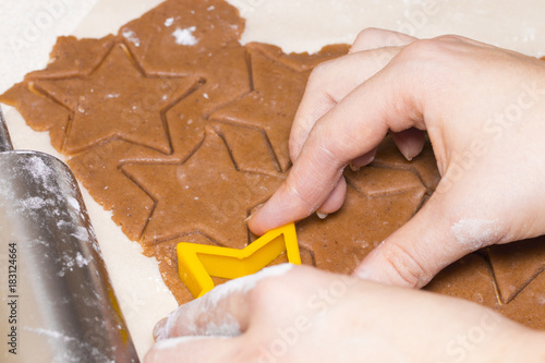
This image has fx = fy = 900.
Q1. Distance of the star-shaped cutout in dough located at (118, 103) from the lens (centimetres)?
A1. 38.1 centimeters

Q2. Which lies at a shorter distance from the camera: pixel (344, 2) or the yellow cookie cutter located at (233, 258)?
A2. the yellow cookie cutter located at (233, 258)

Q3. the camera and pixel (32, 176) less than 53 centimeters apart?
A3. yes

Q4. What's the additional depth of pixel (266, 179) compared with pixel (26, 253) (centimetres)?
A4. 6.5 centimeters

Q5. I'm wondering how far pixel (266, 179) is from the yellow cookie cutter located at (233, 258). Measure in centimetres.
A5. 4.5 centimeters

